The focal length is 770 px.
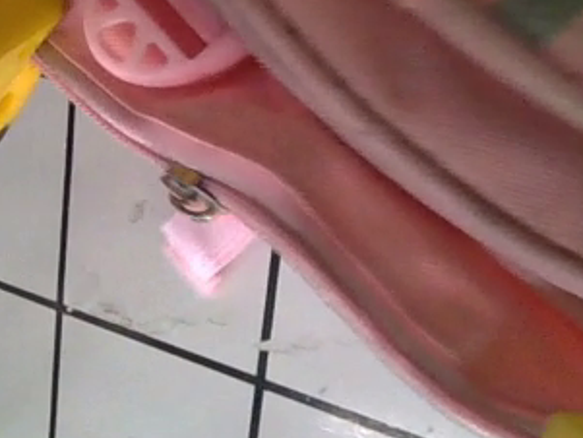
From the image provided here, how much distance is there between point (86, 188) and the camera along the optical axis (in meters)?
0.309

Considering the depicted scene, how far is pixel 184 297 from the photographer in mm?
296

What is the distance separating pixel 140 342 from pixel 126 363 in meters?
0.013

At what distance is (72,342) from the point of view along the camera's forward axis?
32.8 cm

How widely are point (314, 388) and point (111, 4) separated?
0.170 metres

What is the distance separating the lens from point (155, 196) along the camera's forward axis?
0.964 ft

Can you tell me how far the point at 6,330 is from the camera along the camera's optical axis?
34.5cm

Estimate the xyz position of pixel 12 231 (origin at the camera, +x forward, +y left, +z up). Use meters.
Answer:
(0.332, 0.125, -0.006)

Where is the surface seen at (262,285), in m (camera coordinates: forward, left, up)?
(0.280, 0.011, -0.024)

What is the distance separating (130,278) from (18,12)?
0.577ft

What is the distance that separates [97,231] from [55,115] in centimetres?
5.2

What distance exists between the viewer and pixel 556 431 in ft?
0.309

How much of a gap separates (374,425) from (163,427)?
0.092 m

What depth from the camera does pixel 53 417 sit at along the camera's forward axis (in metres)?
0.340

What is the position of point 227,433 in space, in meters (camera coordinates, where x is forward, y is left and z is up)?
(0.298, 0.025, -0.082)

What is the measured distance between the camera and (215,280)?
11.35 inches

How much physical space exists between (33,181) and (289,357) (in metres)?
0.135

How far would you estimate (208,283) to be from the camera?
0.291 metres
